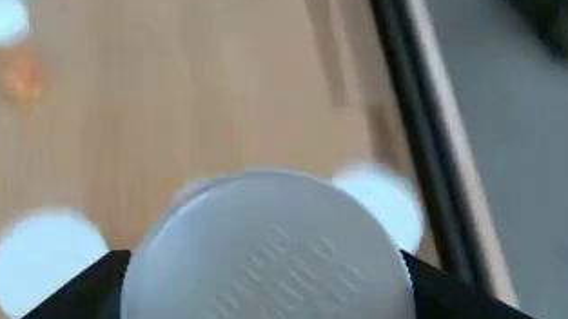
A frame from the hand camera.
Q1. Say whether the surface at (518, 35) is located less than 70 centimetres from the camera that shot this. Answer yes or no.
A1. no

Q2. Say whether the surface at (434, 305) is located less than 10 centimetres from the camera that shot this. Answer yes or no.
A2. yes

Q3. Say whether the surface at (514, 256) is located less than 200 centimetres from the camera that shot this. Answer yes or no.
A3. yes

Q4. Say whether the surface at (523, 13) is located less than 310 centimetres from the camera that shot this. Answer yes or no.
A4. yes

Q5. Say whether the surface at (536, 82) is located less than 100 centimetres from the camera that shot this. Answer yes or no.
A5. no

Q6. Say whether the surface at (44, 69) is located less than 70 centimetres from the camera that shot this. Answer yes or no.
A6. yes

